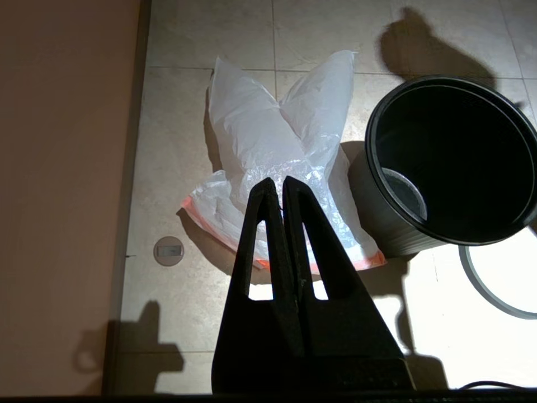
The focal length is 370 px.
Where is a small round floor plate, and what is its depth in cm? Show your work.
Location: (168, 251)
Opposite edges: (153, 251), (184, 251)
Size in the image = 184 − 153 = 31 px
Real size ≈ 6.3 cm
Distance from the camera = focal length × real size / size in the image = 370 × 6.3 / 31 = 75.2 cm
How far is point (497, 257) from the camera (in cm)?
74.3
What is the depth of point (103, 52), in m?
0.627
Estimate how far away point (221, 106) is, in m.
0.763
